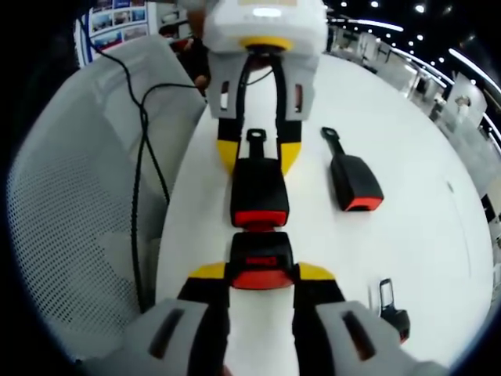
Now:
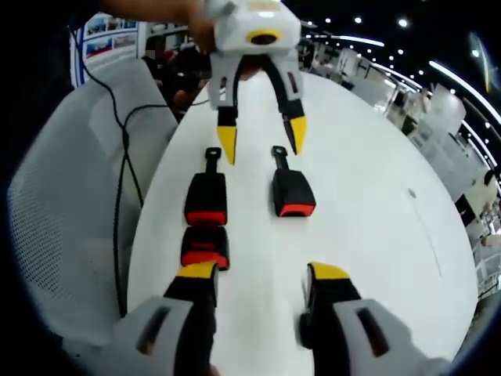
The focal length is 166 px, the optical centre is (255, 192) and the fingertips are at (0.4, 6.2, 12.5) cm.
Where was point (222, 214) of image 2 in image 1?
[282, 213]
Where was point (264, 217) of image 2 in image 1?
[327, 212]
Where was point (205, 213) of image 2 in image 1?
[259, 213]
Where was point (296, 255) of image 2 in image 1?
[364, 258]
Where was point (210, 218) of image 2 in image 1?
[266, 218]
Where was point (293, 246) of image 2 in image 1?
[360, 247]
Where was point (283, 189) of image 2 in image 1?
[349, 178]
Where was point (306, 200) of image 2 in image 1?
[375, 193]
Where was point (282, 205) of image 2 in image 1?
[351, 198]
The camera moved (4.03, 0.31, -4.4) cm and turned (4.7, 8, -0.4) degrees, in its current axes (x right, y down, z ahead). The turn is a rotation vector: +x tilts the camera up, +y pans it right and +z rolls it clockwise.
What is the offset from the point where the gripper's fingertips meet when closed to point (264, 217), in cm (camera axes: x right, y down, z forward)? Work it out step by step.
In image 1: (327, 212)
Lens distortion: too large to triangulate
Estimated depth ~ 21.1 cm
Right of the camera = (x - centre x) * depth / focal length = (264 - 255) * 21.1 / 166 = 1.1 cm
Down from the camera = (y - centre y) * depth / focal length = (217 - 192) * 21.1 / 166 = 3.2 cm
Offset = (right, down, depth) - fingertips = (1.1, 3.2, 21.1) - (0.4, 6.2, 12.5) = (0.7, -3.0, 8.6) cm
Is that point where the fingertips would close? no
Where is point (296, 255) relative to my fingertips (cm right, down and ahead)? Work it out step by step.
In image 1: (364, 258)
Lens distortion: too large to triangulate
Estimated depth ~ 18.2 cm
Right of the camera ~ 4.9 cm
Down from the camera ~ 7.5 cm
Offset = (right, down, depth) - fingertips = (4.9, 7.5, 18.2) - (0.4, 6.2, 12.5) = (4.5, 1.3, 5.7) cm
Is that point where the fingertips would close? no
